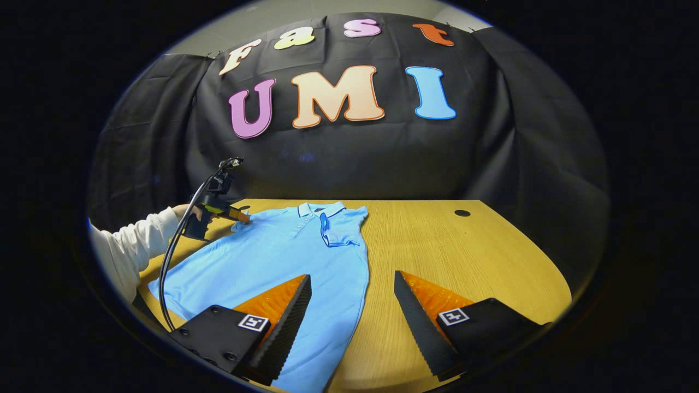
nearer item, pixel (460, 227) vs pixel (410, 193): Pixel (460, 227).
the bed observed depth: Not visible.
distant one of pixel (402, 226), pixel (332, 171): Pixel (332, 171).
